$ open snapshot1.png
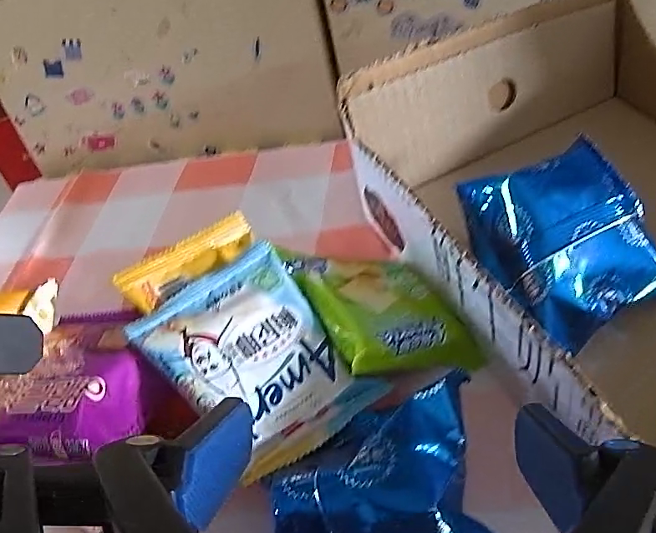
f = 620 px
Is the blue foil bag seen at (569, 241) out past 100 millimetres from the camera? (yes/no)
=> Yes.
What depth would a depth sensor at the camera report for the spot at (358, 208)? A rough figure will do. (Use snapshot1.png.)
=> Its depth is about 359 millimetres.
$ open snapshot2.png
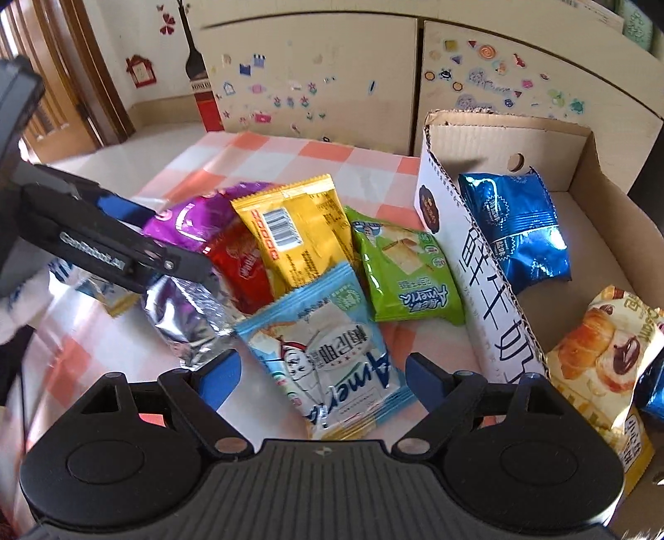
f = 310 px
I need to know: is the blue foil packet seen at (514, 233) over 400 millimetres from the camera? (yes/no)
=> No.
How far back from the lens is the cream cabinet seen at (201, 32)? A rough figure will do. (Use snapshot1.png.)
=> I'd estimate 374 millimetres.
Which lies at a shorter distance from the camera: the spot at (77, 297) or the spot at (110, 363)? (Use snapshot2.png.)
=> That would be the spot at (110, 363).
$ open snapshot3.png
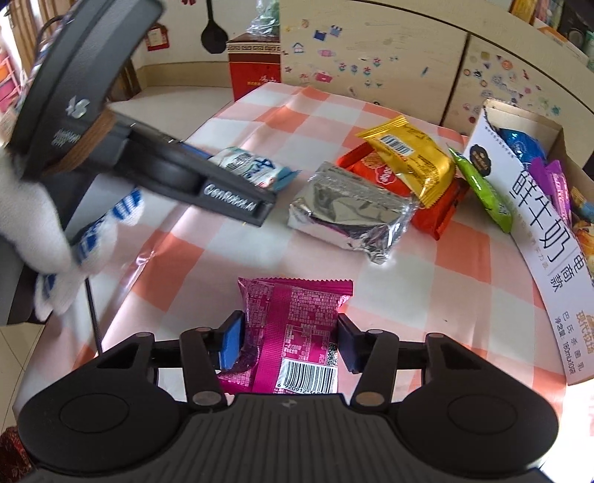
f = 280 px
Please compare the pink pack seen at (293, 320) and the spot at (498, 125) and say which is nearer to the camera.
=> The pink pack seen at (293, 320) sits closer.
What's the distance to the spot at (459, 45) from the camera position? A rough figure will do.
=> 225 millimetres from the camera.
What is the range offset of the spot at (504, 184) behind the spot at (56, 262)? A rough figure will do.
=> Estimated 110 millimetres.
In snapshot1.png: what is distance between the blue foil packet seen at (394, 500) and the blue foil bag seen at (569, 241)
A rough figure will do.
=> ~121 millimetres
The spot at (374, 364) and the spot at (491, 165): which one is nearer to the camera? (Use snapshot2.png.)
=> The nearer one is the spot at (374, 364).
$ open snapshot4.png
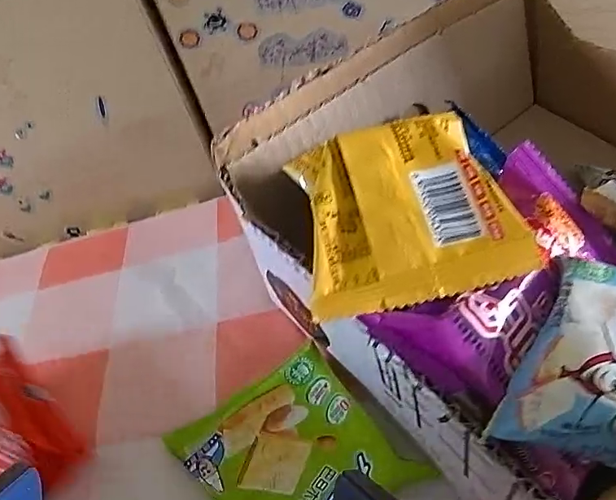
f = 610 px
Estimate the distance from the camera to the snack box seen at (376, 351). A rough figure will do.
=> Approximately 177 millimetres.
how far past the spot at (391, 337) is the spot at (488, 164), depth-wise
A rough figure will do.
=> Roughly 53 millimetres.
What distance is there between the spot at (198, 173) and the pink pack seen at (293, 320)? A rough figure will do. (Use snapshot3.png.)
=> That's roughly 77 millimetres.
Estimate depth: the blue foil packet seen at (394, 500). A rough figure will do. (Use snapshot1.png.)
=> It's roughly 177 millimetres from the lens.
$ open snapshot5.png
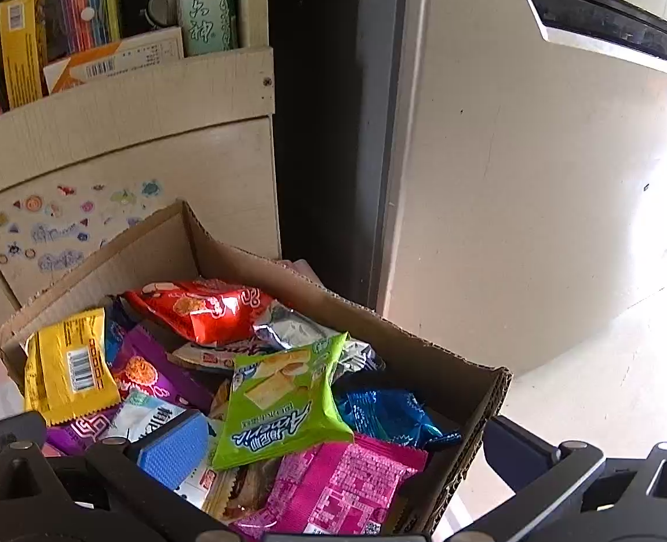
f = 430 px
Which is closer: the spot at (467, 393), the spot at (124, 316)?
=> It's the spot at (467, 393).
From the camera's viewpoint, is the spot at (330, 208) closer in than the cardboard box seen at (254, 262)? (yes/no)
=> No.
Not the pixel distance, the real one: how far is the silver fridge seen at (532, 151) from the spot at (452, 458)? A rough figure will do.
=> They're about 243 millimetres apart.
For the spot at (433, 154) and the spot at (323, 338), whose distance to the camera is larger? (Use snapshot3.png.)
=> the spot at (433, 154)
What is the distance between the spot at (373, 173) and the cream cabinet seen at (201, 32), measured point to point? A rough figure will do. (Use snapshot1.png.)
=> Approximately 171 millimetres.
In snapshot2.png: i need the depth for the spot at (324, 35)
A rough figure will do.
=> It's roughly 231 millimetres from the lens.
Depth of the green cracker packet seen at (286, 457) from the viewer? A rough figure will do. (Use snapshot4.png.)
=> Around 199 millimetres.
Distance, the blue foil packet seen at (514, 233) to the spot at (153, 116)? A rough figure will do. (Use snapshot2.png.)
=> I get 1395 millimetres.
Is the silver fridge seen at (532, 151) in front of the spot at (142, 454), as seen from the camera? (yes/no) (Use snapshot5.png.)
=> No.
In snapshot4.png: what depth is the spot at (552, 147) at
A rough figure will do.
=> 290 millimetres from the camera.
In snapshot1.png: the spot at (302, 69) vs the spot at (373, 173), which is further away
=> The spot at (302, 69) lies farther out.
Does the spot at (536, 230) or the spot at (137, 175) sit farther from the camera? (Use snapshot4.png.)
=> Probably the spot at (137, 175).
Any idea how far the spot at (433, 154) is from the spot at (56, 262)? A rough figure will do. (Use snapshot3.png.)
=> Somewhere around 263 millimetres.
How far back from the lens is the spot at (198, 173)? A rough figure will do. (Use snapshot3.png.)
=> Maybe 106 millimetres.
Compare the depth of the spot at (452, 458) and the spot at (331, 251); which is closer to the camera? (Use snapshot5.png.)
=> The spot at (452, 458), it seems.
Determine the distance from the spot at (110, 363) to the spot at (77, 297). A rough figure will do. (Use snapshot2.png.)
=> Close to 95 millimetres.
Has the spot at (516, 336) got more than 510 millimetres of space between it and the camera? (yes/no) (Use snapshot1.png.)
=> No.
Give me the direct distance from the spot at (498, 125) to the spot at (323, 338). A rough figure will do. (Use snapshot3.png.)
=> About 304 millimetres apart.
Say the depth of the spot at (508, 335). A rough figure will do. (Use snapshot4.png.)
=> Depth: 157 millimetres.
